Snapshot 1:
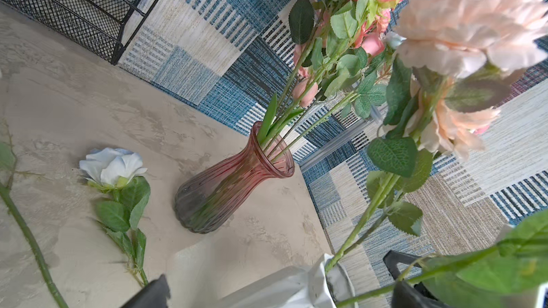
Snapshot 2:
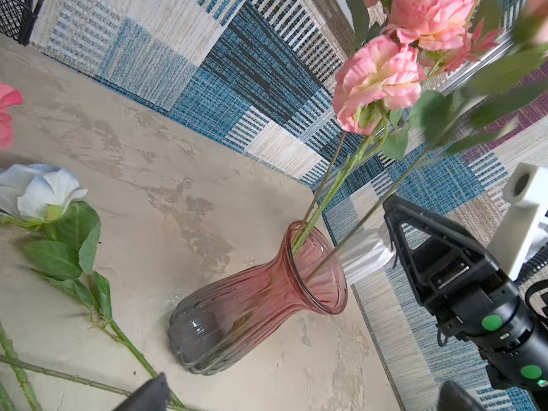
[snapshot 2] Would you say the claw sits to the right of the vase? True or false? true
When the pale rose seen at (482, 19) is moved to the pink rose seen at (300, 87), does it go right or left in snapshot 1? left
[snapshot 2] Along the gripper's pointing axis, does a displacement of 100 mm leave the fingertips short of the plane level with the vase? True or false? true
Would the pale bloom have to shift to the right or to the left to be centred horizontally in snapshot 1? right
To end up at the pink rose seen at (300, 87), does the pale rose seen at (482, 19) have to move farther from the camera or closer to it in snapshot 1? farther
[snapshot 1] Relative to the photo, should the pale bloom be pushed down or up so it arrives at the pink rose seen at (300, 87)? up
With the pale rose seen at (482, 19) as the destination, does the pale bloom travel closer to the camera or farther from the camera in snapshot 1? closer
